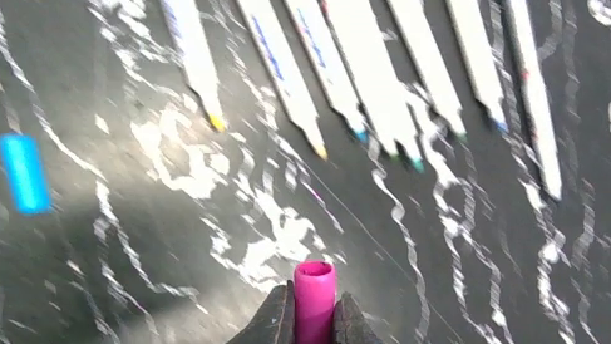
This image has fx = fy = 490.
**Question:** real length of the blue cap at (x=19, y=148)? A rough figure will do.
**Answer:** ~32 mm

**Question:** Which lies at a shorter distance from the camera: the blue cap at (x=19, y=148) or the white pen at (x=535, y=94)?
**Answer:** the blue cap

